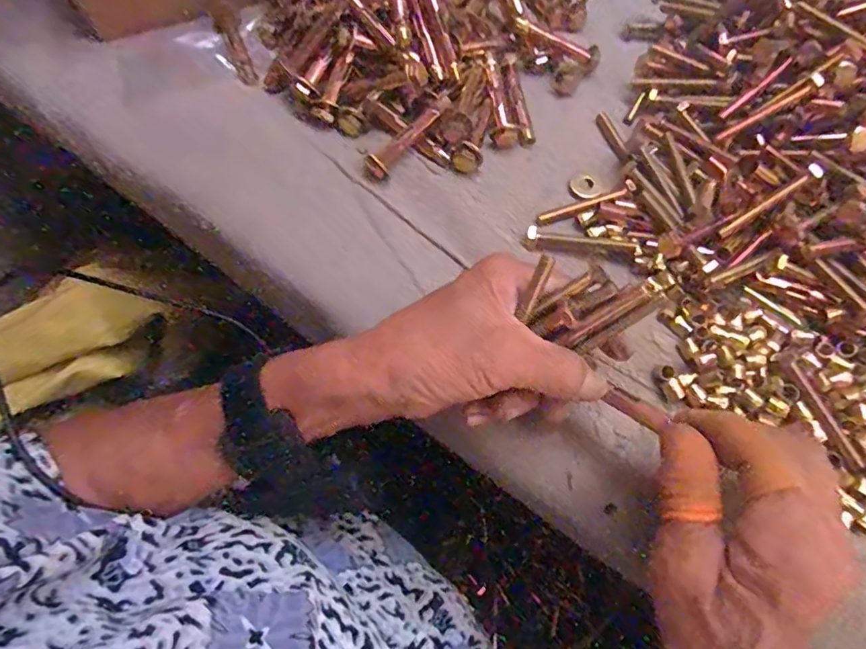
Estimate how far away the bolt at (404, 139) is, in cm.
31.8
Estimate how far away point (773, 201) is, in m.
0.288
